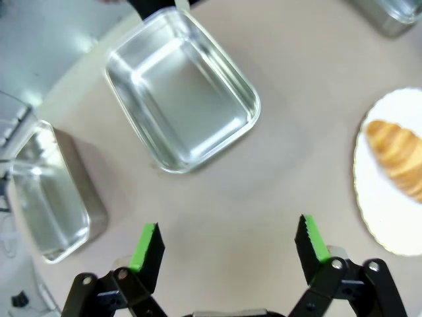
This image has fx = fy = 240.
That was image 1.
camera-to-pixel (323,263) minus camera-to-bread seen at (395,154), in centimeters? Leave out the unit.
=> -12.2
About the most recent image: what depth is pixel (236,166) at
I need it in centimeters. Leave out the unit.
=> 28.7
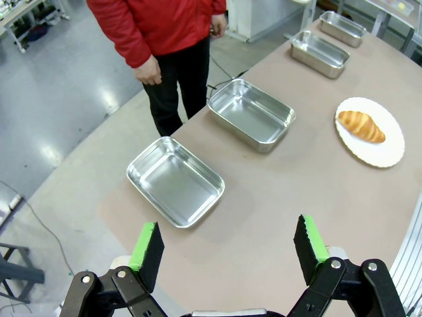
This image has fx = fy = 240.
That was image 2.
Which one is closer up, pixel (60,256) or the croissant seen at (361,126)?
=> croissant seen at (361,126)
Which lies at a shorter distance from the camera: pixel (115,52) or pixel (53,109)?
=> pixel (53,109)
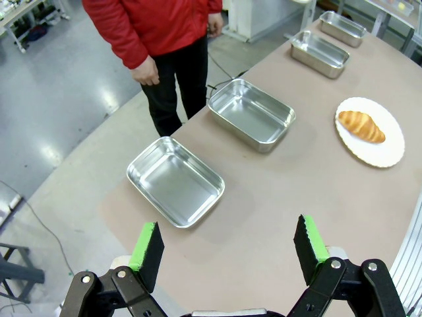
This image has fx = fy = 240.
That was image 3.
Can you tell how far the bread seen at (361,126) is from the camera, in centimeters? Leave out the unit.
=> 50.7
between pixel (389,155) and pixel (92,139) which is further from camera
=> pixel (92,139)
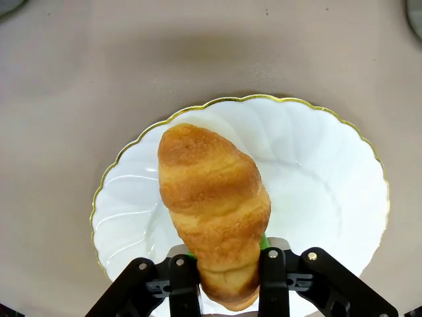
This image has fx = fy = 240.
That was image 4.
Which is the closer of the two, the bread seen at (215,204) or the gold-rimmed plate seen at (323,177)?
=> bread
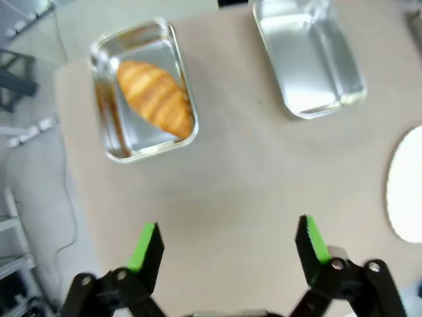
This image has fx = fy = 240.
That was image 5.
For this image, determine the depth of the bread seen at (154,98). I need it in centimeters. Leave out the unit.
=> 29.9
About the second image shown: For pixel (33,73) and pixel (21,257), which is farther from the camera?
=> pixel (33,73)
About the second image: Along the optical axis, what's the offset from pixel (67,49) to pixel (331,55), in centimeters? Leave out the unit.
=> -172.0
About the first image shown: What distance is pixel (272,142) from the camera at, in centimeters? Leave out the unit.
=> 28.2
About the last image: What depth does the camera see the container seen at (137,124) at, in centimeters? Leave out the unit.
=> 34.5
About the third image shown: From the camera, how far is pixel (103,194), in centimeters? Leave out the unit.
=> 149.3
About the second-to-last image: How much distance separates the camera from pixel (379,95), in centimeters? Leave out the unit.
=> 12.8
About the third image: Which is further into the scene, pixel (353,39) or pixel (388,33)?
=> pixel (388,33)
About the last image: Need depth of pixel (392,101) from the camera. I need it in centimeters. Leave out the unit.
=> 32.7
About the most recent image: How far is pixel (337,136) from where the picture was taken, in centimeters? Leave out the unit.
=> 33.5
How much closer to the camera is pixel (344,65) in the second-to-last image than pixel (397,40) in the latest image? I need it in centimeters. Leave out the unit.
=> 19.7
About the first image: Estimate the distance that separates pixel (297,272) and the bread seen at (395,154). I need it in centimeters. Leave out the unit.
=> 18.3
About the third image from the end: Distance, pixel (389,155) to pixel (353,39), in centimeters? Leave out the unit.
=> 48.1
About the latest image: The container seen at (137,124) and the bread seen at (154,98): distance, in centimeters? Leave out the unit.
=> 6.5
